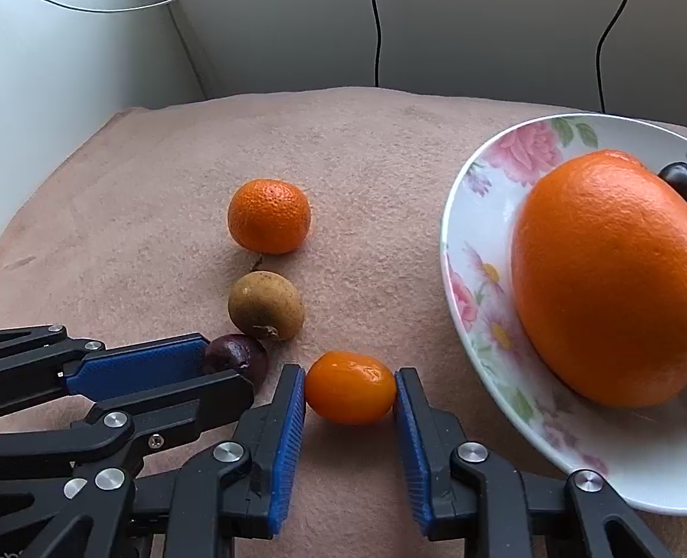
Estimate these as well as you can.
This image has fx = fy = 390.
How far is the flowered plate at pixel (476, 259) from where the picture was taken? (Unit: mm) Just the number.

126

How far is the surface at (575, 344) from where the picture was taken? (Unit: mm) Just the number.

84

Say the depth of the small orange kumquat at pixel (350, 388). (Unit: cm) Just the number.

11.0

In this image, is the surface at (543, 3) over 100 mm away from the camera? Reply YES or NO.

YES.

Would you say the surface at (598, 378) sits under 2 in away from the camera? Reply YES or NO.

NO.

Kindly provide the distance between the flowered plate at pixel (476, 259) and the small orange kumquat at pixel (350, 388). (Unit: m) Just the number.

0.059

